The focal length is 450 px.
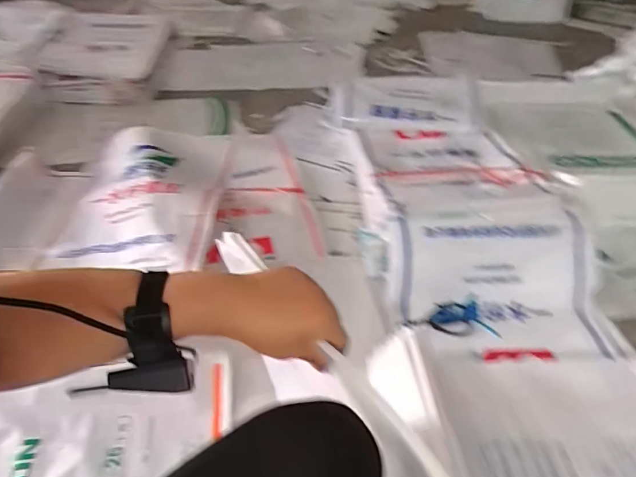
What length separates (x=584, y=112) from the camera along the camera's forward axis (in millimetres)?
1844

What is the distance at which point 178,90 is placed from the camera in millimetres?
2297

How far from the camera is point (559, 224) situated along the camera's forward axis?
3.829 ft

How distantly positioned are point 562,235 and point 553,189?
8.88 inches

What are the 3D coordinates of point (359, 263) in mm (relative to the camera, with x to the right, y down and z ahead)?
(117, 71, 1267)

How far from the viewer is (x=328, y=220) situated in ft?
4.638

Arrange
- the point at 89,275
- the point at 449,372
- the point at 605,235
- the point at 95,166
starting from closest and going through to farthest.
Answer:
the point at 89,275 < the point at 449,372 < the point at 605,235 < the point at 95,166

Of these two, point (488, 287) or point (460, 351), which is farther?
point (488, 287)

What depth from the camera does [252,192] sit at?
1.367 meters

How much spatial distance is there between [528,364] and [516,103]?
3.820 feet

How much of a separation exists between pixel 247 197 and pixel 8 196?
71.1cm

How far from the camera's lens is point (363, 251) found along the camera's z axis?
1.242 m

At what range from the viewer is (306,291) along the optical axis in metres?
0.432

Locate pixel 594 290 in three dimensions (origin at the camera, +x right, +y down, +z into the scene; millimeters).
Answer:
(722, 137, 1193)

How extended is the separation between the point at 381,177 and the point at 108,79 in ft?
4.759

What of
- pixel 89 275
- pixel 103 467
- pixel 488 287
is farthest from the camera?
pixel 488 287

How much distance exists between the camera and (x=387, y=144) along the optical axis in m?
1.626

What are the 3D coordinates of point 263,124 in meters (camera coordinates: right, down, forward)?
(-0.249, -0.521, 2.048)

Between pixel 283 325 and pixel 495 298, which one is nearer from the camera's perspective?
pixel 283 325

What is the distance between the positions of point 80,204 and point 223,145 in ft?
1.709

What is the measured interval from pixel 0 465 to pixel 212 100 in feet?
6.084

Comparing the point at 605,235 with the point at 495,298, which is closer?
the point at 495,298

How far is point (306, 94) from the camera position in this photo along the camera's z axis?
2178 mm
